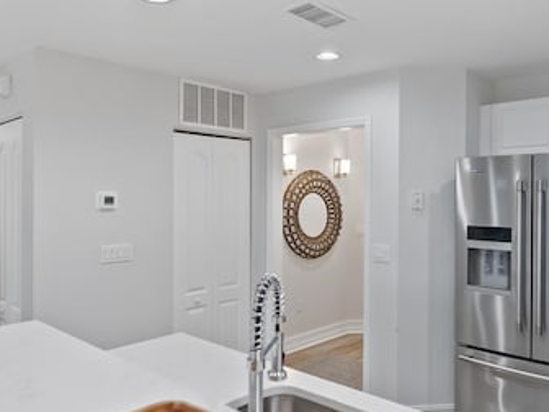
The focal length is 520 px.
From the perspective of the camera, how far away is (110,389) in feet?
4.80

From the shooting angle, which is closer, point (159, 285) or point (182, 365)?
point (182, 365)

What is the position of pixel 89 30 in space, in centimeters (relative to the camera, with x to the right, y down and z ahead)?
(-94, -89, 281)

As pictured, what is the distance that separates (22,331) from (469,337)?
2.39m

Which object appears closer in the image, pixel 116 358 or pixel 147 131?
pixel 116 358

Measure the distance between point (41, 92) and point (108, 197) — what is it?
2.30 feet

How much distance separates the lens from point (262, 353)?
149 centimetres

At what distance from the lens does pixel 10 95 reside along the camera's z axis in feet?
11.2

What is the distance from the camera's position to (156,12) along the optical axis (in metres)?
2.54

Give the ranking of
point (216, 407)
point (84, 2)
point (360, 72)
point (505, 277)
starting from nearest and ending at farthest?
point (216, 407)
point (84, 2)
point (505, 277)
point (360, 72)

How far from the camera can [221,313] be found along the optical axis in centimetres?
404

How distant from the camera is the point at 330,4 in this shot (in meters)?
2.37

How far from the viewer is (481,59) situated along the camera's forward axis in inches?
124

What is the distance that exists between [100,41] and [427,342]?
8.70ft

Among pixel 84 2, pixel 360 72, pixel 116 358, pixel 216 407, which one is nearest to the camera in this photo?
pixel 216 407

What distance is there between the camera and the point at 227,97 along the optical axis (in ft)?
13.4

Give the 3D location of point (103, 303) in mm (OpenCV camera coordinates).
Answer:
(-1068, 620, 3334)

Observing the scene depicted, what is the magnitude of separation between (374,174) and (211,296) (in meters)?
1.55

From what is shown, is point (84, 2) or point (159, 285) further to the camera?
point (159, 285)

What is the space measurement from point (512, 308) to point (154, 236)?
2.32 metres

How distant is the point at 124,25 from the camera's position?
2.72 m

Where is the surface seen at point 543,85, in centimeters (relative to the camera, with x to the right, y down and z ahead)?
(181, -80, 346)

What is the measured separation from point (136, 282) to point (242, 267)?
3.14 ft
